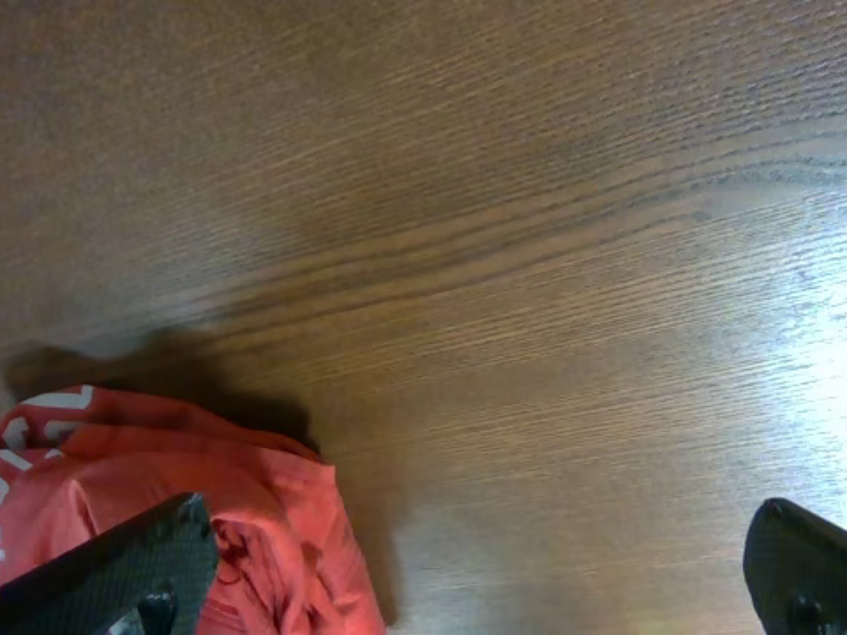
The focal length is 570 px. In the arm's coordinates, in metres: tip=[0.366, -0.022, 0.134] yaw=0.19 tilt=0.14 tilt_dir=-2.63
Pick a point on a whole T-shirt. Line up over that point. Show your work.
Whole T-shirt: at (94, 450)
Spot straight below the gripper: (530, 238)
Gap right in the picture ≈ -0.187 m
Gap up in the picture ≈ -0.095 m
Picture right, in the arm's axes = (cos(yaw), sin(yaw)) = (cos(0.19), sin(0.19)) = (0.982, 0.189)
Picture up, in the arm's axes = (-sin(yaw), cos(yaw)) = (-0.189, 0.982)
Move = gap right × picture right + gap up × picture up = -0.187 × (0.982, 0.189) + (-0.095) × (-0.189, 0.982) = (-0.166, -0.129) m
New position = tip + move = (0.366, -0.022) + (-0.166, -0.129) = (0.200, -0.151) m
Length of the move = √((-0.166)² + (-0.129)²) = 0.210 m
Lined up already (within 0.02 m)? 0.210 ≥ 0.02, so no
